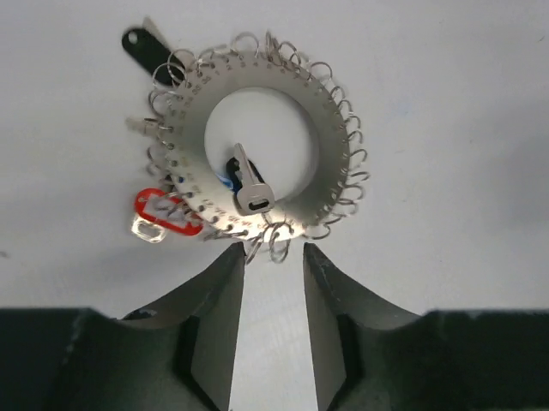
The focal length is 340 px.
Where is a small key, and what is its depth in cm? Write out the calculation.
Position in the image: (254, 197)
Edge pixels: (242, 146), (259, 213)
Size in the image = √((259 − 242)² + (213 − 146)²) = 69 px
Actual size ≈ 5.1 cm
Distance from the camera = focal length × actual size ÷ size in the image = 340 × 5.1 ÷ 69 = 25.1 cm
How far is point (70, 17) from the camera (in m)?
0.216
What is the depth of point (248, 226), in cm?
24.4
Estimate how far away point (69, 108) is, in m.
0.213
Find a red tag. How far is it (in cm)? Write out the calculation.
Position in the image: (151, 211)
Edge pixels: (136, 197), (203, 227)
Size in the image = √((203 − 136)² + (227 − 197)²) = 73 px
Actual size ≈ 4.8 cm
Distance from the camera = focal length × actual size ÷ size in the image = 340 × 4.8 ÷ 73 = 22.4 cm
